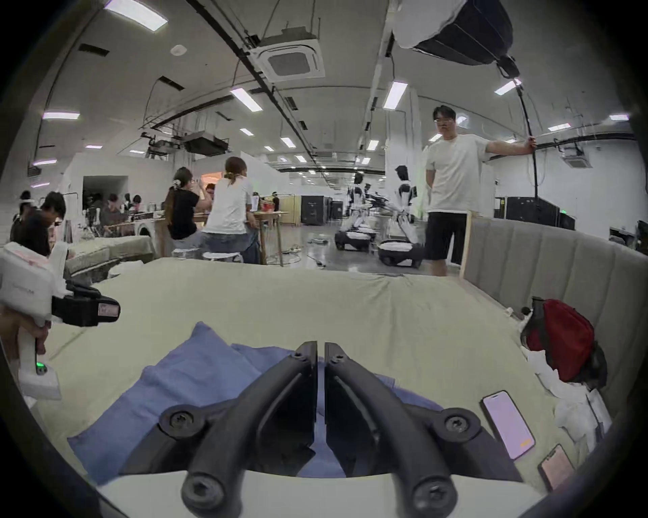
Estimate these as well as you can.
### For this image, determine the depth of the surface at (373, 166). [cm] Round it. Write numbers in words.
seven hundred fifteen centimetres

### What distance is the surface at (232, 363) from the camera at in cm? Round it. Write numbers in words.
thirty-three centimetres

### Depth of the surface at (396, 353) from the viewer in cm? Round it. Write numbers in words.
thirty-nine centimetres

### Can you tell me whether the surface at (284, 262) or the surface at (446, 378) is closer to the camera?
the surface at (446, 378)

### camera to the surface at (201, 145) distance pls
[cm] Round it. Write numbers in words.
four hundred ninety-six centimetres

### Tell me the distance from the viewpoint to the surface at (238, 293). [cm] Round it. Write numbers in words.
sixty-seven centimetres

